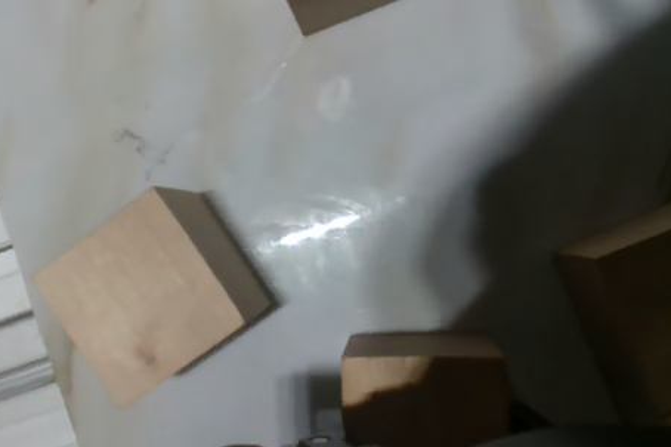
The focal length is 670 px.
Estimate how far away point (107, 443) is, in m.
0.259
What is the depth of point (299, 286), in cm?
24.6
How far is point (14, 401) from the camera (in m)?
0.263
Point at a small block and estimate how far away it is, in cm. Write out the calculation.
Position in the image: (424, 392)
Edge pixels: (342, 401), (512, 401)
Apparent size = 512 - 342 = 170 px
Real size ≈ 4.6 cm
Depth = focal length * real size / apparent size = 670 * 4.6 / 170 = 18.1 cm
